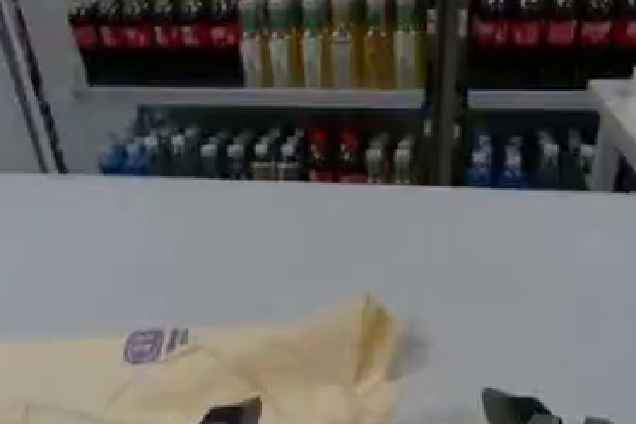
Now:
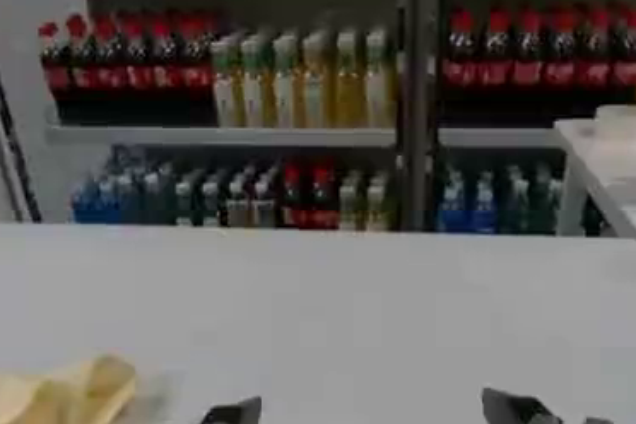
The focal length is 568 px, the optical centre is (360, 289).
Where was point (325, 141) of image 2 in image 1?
[352, 102]
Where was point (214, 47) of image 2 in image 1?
[241, 5]
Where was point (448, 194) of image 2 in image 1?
[476, 158]
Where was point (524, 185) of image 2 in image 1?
[554, 149]
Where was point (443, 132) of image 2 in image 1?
[473, 94]
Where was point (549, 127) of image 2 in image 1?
[583, 88]
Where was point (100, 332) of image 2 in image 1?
[134, 276]
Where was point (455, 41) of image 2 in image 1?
[487, 0]
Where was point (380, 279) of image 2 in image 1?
[411, 230]
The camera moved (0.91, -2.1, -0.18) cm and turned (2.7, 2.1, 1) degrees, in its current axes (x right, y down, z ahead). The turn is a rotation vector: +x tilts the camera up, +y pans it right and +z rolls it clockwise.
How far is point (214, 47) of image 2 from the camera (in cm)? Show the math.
In image 1: (241, 5)
Lens distortion: small
Without the rotation = (241, 5) rotated by (-2.7, -2.1, -1) degrees = (217, 38)
Parallax in y = 38 - 47 = -9 px, too small to triangulate
Estimated depth: about 130.8 cm
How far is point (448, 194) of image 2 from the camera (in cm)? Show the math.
In image 1: (476, 158)
Lens distortion: small
Without the rotation = (476, 158) rotated by (-2.7, -2.1, -1) degrees = (451, 185)
Parallax in y = 185 - 194 = -9 px, too small to triangulate
Estimated depth: about 136.4 cm
